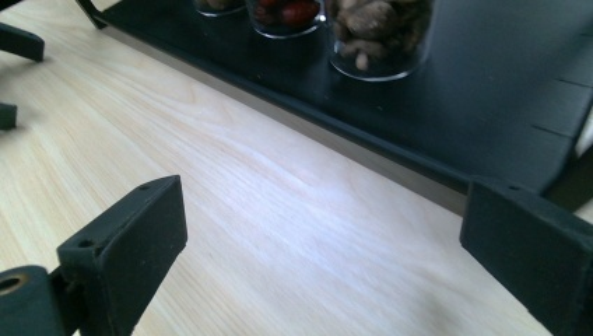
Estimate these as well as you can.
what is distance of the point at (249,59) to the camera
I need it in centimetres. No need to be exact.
Roughly 22 centimetres from the viewpoint.

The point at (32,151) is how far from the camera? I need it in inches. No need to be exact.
Roughly 8 inches.

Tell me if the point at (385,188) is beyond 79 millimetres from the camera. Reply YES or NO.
YES.

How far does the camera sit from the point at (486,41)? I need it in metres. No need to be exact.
Approximately 0.19 metres.

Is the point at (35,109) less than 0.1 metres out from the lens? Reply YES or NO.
NO.

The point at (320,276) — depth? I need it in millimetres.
Roughly 134 millimetres from the viewpoint.

